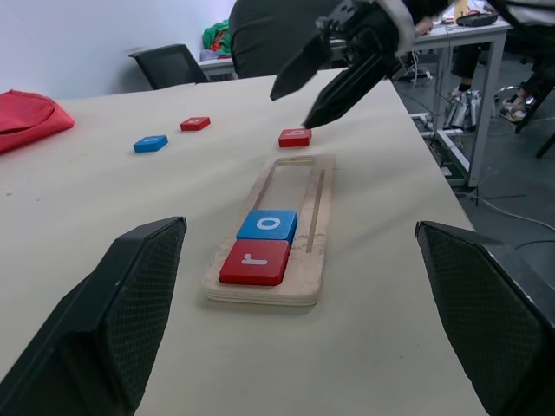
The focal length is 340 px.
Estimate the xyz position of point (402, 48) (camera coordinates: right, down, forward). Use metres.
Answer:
(0.091, -0.117, 0.245)

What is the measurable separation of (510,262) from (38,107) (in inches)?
23.68

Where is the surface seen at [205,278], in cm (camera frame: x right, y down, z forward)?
(-3.5, 3.4, 16.5)

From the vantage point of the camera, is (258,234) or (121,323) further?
(258,234)

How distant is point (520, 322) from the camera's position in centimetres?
6.0

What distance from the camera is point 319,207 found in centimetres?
20.9

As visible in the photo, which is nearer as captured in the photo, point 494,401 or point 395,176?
point 494,401

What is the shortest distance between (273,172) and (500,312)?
213mm

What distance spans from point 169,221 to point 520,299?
0.082 metres

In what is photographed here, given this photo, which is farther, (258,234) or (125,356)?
(258,234)

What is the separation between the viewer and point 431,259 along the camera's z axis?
9.4 cm

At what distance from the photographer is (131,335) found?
65 mm

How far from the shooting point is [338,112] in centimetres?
26.9

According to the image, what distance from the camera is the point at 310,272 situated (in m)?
0.159

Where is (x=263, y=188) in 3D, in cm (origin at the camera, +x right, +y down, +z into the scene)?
(-1.0, -1.5, 24.3)

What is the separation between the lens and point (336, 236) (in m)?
0.193

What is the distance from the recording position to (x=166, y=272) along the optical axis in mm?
84

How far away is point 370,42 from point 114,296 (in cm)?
24.6

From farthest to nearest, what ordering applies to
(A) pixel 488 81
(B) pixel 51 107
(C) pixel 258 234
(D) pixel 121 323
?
(A) pixel 488 81 > (B) pixel 51 107 > (C) pixel 258 234 > (D) pixel 121 323

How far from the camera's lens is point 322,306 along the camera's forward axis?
15.1cm

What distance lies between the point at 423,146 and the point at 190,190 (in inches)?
7.44

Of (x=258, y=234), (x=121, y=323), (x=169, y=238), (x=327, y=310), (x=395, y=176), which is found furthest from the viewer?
(x=395, y=176)

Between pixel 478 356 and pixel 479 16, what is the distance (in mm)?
1610
